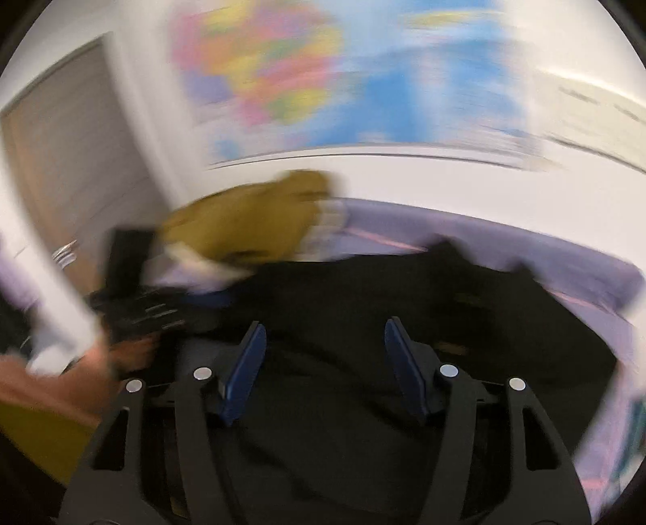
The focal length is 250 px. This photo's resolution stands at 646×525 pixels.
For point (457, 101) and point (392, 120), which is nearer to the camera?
point (457, 101)

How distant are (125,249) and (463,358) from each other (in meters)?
0.36

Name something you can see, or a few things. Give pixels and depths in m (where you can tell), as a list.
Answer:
- map wall [323, 89]: 0.366 m
- black shirt [404, 315]

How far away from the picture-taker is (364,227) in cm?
49.2

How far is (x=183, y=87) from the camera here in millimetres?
606

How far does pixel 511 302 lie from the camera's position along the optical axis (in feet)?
0.75

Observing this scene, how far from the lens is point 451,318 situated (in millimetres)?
266

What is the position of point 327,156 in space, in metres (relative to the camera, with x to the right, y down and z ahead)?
(0.009, -0.209, 0.471)

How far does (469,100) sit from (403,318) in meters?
0.30

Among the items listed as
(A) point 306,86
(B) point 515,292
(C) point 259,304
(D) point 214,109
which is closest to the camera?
(B) point 515,292

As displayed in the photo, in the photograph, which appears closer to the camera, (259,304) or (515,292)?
(515,292)

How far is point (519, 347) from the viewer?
199mm

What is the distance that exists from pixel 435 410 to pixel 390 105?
38.7 cm

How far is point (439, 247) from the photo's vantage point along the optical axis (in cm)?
34.9

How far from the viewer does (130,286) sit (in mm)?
185

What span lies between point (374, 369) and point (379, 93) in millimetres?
382

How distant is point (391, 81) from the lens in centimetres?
28.8

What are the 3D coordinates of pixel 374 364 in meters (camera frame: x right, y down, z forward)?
(0.057, 0.114, 0.256)
